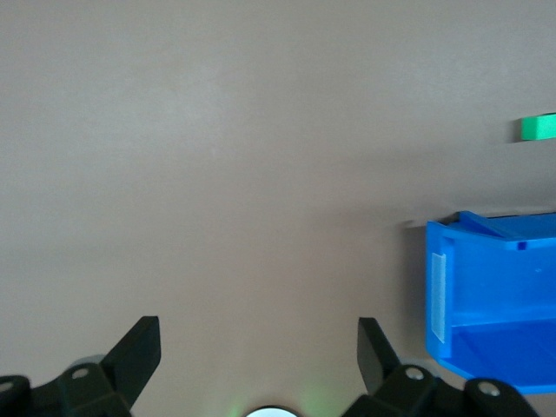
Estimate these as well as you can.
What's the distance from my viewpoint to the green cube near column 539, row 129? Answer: 20.1 inches
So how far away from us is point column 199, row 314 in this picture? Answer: 25.0 inches
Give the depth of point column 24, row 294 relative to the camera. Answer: 25.1 inches
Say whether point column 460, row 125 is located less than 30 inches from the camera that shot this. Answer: yes
